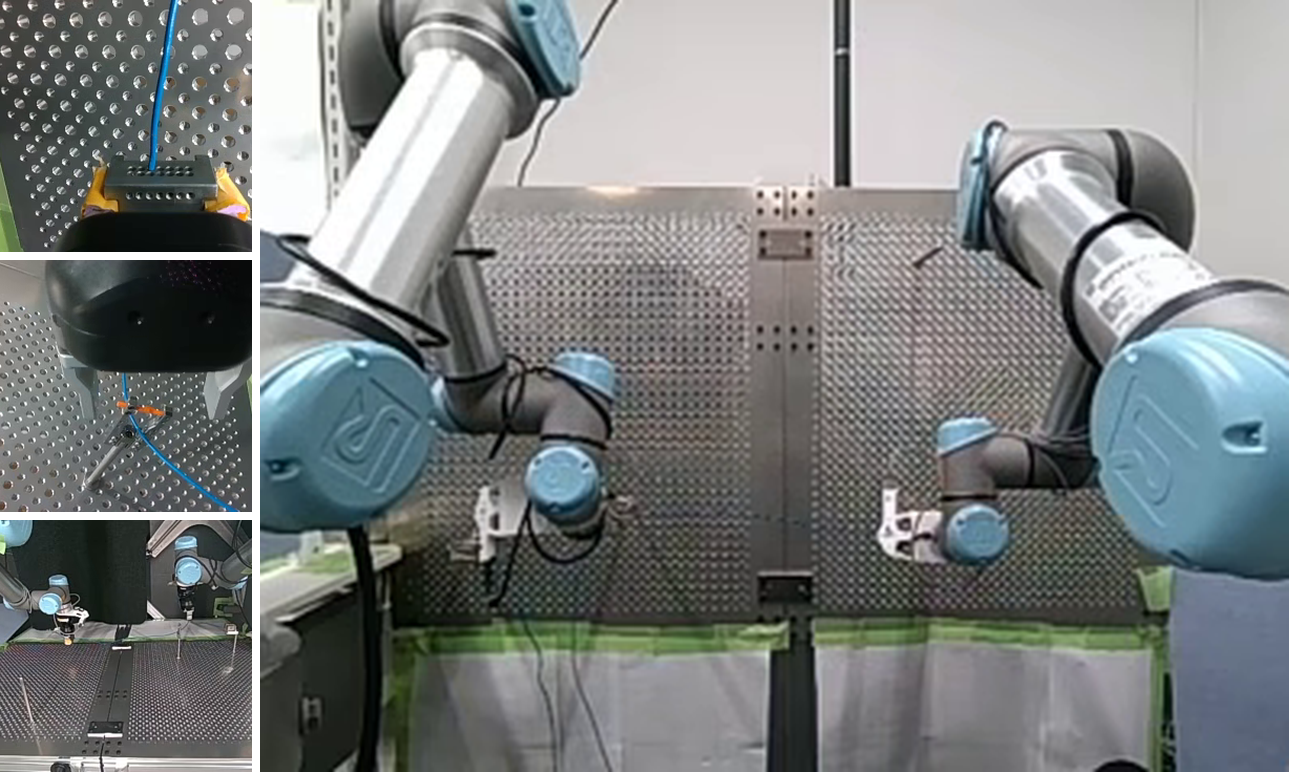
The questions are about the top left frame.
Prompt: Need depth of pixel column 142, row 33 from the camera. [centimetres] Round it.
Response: 20 cm

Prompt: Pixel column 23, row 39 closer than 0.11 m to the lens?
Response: no

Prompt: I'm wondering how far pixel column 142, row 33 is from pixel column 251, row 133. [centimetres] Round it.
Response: 10 cm

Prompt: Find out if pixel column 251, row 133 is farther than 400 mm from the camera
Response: no

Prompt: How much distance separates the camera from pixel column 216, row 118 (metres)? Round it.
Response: 0.21 m

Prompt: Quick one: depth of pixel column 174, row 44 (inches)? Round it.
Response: 8 in

